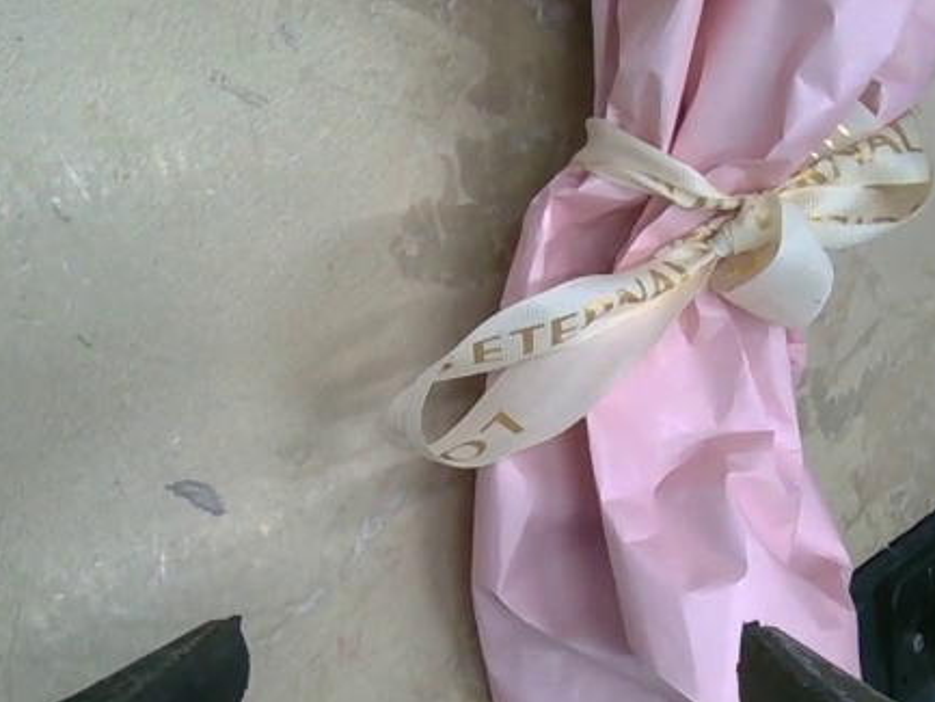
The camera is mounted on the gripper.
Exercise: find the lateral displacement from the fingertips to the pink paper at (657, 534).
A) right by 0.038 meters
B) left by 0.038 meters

A) right by 0.038 meters

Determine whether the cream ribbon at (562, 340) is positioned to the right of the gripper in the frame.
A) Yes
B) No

A) Yes

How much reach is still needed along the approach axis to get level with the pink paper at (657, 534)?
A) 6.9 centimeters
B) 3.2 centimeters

A) 6.9 centimeters

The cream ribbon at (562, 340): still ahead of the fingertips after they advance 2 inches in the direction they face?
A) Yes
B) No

A) Yes

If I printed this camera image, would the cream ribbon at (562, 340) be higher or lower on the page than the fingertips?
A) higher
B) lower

A) higher

